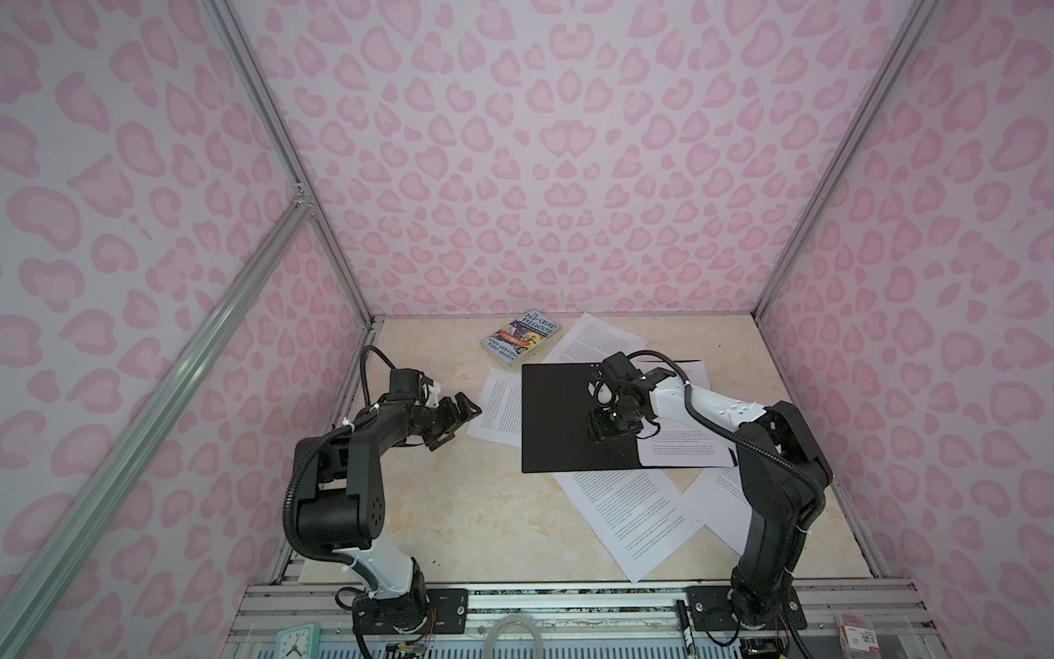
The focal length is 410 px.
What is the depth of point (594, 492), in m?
0.890
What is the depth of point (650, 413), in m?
0.692
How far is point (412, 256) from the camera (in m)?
1.107
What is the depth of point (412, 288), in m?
1.193
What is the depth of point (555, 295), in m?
1.220
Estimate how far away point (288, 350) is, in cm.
91.8
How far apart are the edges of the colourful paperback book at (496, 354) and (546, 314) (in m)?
0.196
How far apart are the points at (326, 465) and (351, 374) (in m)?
0.699
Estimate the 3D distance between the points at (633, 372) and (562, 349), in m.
0.404
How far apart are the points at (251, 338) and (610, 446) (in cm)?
78.8
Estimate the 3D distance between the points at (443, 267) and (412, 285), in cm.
11.7
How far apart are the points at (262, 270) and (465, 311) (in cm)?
56.8
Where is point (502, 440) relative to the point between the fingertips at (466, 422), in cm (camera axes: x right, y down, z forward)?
8.2, 4.5, 1.5
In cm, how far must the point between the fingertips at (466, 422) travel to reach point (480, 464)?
10.1
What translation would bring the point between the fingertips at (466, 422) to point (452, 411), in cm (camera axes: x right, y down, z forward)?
-1.2, -4.1, -10.2
